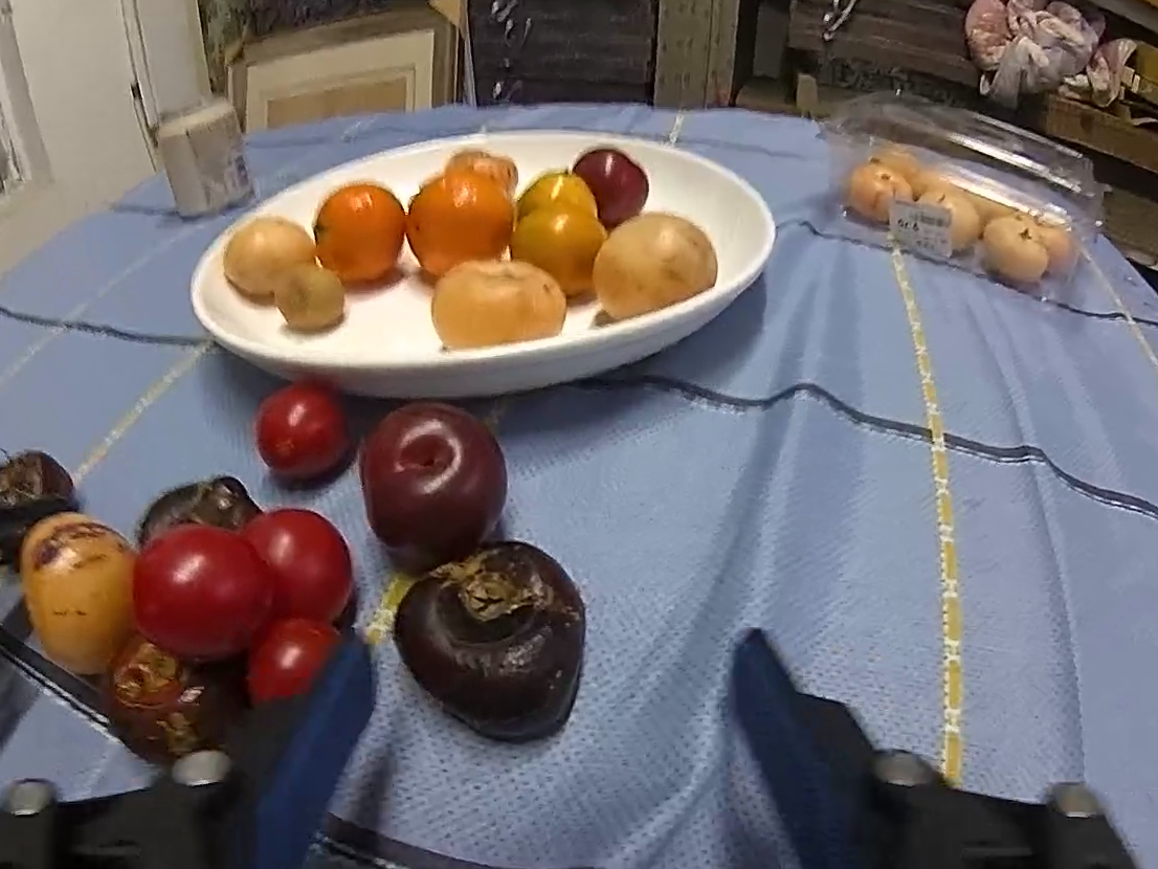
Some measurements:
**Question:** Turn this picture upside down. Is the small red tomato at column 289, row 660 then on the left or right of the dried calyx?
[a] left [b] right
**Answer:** [b] right

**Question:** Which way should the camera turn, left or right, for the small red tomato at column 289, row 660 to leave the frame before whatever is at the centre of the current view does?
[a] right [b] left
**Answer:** [a] right

